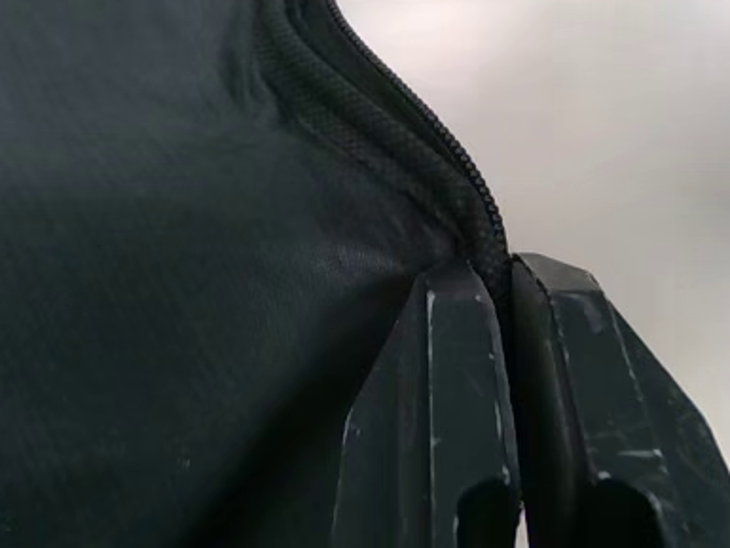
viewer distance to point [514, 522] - 6.5 cm
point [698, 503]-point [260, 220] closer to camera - Point [698, 503]
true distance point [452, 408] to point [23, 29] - 10.2 cm
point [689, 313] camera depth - 15.2 cm
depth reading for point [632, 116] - 19.0 cm
